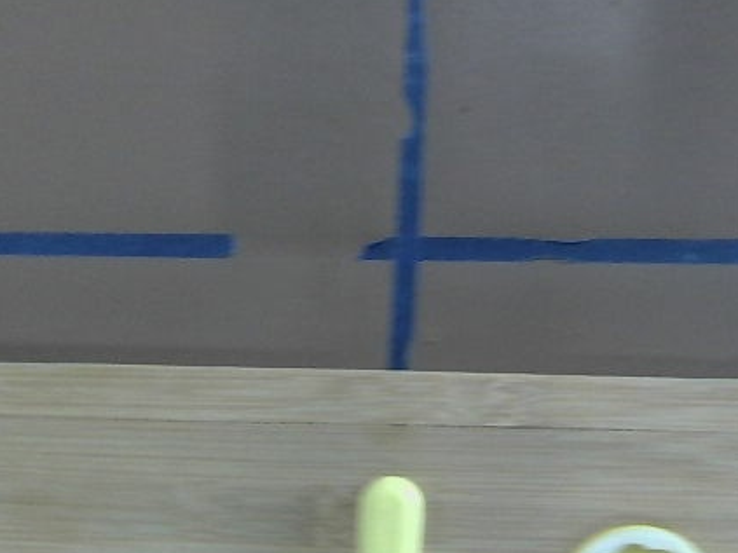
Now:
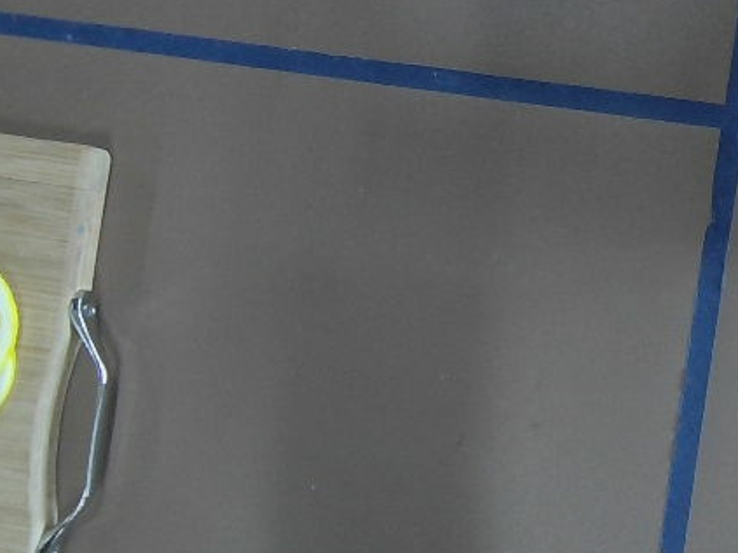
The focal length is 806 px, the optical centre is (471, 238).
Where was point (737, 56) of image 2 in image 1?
out of view
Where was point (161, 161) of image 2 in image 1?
out of view
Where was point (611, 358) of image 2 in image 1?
out of view
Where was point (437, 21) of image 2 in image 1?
out of view
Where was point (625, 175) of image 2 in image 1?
out of view
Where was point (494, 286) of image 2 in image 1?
out of view
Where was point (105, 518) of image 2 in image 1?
out of view
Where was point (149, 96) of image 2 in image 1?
out of view
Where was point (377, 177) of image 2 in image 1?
out of view
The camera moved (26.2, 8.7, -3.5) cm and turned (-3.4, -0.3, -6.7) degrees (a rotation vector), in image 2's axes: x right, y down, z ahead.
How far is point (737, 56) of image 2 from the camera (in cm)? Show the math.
Match in image 1: out of view, so can't triangulate
Estimated depth ~ 33.2 cm
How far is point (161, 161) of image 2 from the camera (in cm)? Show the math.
Match in image 1: out of view, so can't triangulate
Estimated depth ~ 34.8 cm
